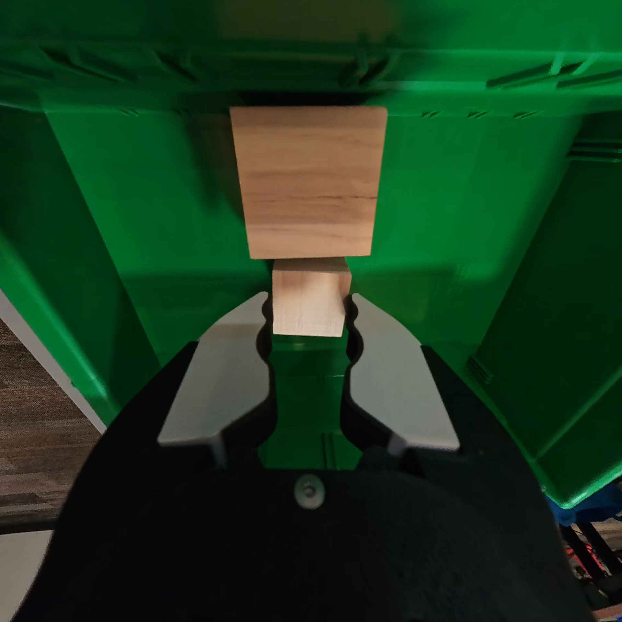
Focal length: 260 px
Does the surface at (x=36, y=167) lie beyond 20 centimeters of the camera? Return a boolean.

False

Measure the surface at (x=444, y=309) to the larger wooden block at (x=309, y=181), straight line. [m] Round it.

0.15 meters.

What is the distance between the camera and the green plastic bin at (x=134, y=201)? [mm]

140 millimeters.

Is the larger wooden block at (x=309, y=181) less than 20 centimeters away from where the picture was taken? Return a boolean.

True

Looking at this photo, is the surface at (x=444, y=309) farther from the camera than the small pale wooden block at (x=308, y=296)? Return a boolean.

True

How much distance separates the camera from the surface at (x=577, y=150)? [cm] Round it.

14 centimeters.

